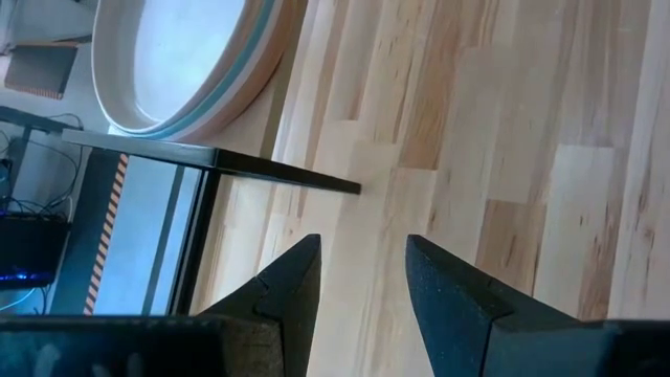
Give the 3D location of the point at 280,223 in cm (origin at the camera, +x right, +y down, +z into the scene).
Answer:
(-6.4, 3.6, 38.2)

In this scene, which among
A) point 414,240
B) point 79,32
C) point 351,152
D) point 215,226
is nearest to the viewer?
point 414,240

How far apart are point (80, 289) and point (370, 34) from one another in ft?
8.697

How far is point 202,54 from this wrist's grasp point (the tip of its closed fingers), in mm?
196

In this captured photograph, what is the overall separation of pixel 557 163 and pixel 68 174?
3.241 meters

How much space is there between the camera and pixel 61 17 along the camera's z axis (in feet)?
10.096

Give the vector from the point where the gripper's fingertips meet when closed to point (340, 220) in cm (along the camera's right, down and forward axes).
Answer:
(-0.7, 1.0, 23.6)

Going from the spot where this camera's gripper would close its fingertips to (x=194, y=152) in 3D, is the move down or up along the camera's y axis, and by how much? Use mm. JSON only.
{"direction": "up", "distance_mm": 41}

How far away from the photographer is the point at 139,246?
1.963 m

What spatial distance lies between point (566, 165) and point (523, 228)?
0.057 metres

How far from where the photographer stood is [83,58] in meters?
2.774

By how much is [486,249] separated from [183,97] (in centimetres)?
25.6

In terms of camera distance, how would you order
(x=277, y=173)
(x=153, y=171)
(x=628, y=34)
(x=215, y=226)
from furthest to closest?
(x=153, y=171)
(x=215, y=226)
(x=628, y=34)
(x=277, y=173)

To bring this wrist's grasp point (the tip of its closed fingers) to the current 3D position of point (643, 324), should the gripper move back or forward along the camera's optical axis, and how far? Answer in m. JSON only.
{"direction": "back", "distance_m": 0.073}

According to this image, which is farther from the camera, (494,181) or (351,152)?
(351,152)

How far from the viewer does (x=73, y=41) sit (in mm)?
2908

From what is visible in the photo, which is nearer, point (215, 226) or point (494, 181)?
point (494, 181)

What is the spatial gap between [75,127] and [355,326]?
313.8cm

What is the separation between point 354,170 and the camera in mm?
347

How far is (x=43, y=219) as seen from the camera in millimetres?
2347

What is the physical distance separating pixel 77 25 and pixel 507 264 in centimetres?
384.2

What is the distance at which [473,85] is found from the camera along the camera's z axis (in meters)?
0.303

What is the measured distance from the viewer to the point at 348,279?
0.330 meters

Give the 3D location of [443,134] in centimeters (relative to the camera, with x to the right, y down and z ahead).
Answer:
(9.7, -5.2, 30.9)

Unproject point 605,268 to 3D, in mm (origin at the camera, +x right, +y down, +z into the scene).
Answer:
(188, 54, 235)

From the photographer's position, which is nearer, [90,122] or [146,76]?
[146,76]

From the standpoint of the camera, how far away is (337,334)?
325 millimetres
